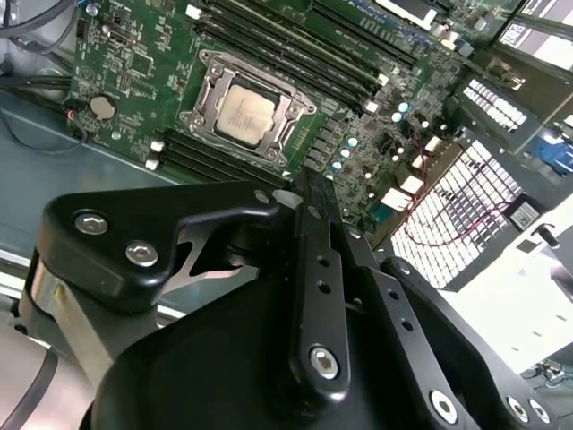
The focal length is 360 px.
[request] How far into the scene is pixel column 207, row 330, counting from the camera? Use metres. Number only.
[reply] 0.067
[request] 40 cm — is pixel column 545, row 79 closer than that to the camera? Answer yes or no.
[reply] yes
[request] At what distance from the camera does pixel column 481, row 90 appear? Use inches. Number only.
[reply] 9.8
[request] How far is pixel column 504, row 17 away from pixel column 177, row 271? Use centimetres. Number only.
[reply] 28.9
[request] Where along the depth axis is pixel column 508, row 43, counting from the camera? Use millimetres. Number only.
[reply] 260
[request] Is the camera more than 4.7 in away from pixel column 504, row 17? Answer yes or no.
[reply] yes
